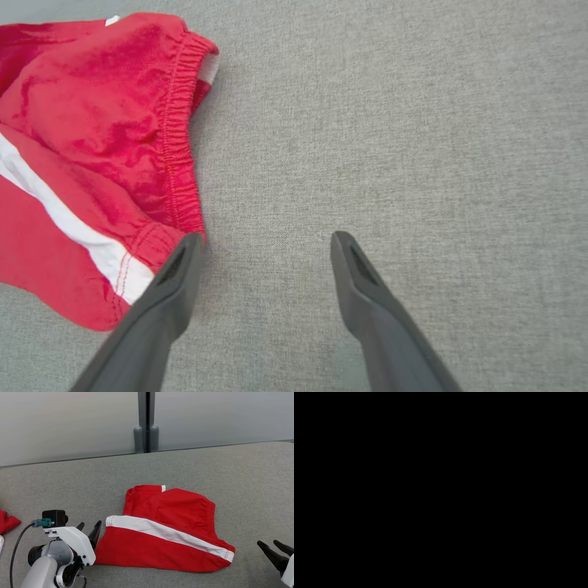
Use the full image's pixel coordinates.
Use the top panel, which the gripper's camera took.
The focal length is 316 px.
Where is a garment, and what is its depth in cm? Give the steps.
Pixel: (61, 150)
Edge pixels: (28, 291), (118, 18)
Span in pixels = sqrt((118 - 28)^2 + (291 - 18)^2) = 287 px
Physical span: about 18.8 cm
Depth = focal length * physical span / span in pixels = 316 * 18.8 / 287 = 20.7 cm
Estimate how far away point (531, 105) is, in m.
0.145
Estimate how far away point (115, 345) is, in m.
0.065
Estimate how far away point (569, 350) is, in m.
0.115
